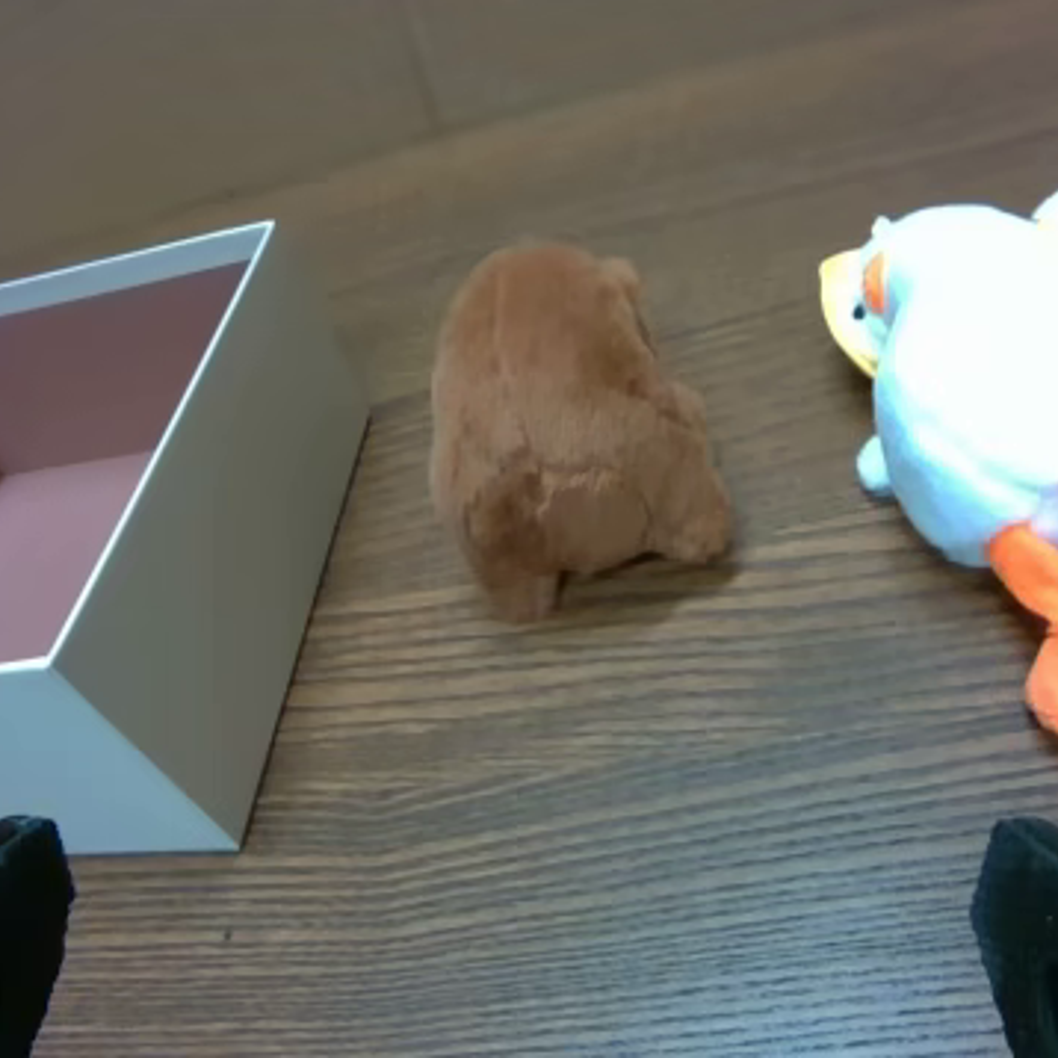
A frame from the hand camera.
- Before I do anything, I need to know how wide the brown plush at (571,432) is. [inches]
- 2.9 in
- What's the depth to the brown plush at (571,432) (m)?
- 0.257 m
